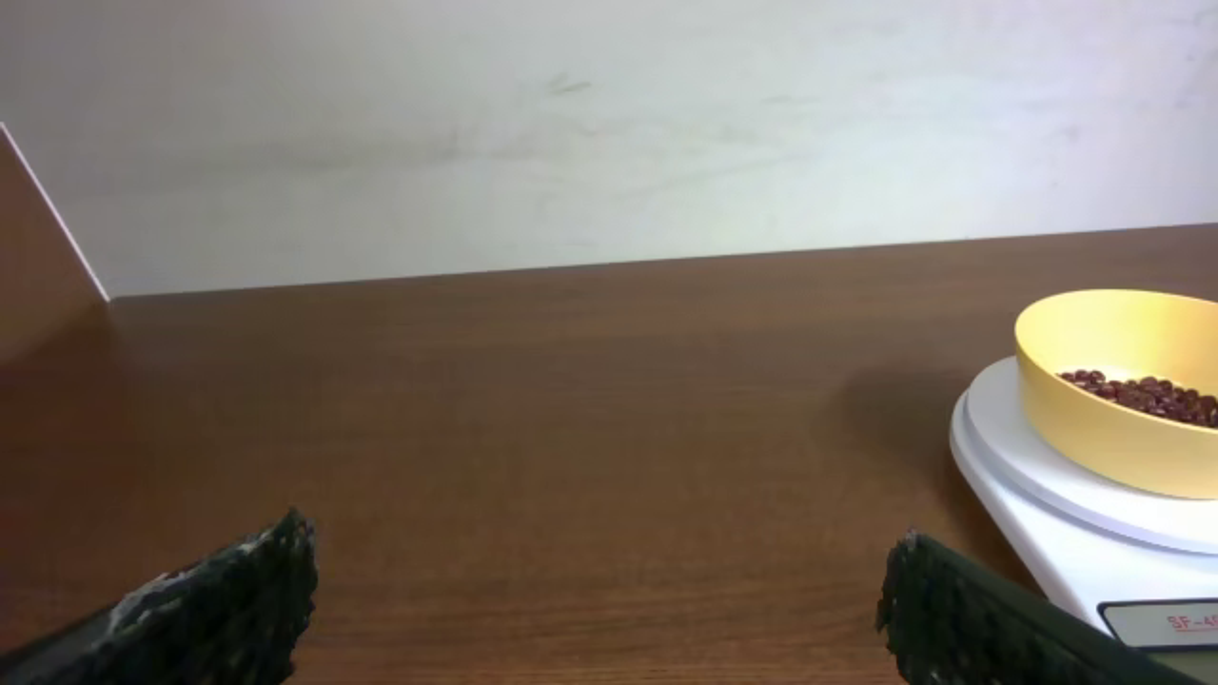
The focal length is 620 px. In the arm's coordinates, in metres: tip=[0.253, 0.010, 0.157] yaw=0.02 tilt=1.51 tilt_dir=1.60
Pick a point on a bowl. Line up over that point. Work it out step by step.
Bowl: at (1131, 333)
Where the gripper would land: below the picture
Gap right in the picture ≈ 0.265 m
Gap up in the picture ≈ 0.217 m
Picture right, in the arm's axes = (cos(yaw), sin(yaw)) = (cos(0.02), sin(0.02)) = (1.000, 0.020)
Picture up, in the arm's axes = (-sin(yaw), cos(yaw)) = (-0.020, 1.000)
Move = gap right * picture right + gap up * picture up = 0.265 * (1.000, 0.020) + 0.217 * (-0.020, 1.000) = (0.261, 0.222) m
Goal = tip + move = (0.253, 0.010) + (0.261, 0.222) = (0.514, 0.232) m
Length of the move = sqrt(0.261^2 + 0.222^2) = 0.343 m
Lined up already (within 0.02 m)? 0.343 >= 0.02, so no
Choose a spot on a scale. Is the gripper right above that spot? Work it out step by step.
Scale: at (1114, 543)
Where the gripper would land: below the picture
Gap right in the picture ≈ 0.201 m
Gap up in the picture ≈ 0.118 m
Picture right, in the arm's axes = (cos(yaw), sin(yaw)) = (cos(0.02), sin(0.02)) = (1.000, 0.020)
Picture up, in the arm's axes = (-sin(yaw), cos(yaw)) = (-0.020, 1.000)
Move = gap right * picture right + gap up * picture up = 0.201 * (1.000, 0.020) + 0.118 * (-0.020, 1.000) = (0.199, 0.122) m
Goal = tip + move = (0.253, 0.010) + (0.199, 0.122) = (0.452, 0.132) m
Length of the move = sqrt(0.199^2 + 0.122^2) = 0.233 m
Lined up (within 0.02 m)? 0.233 >= 0.02, so no
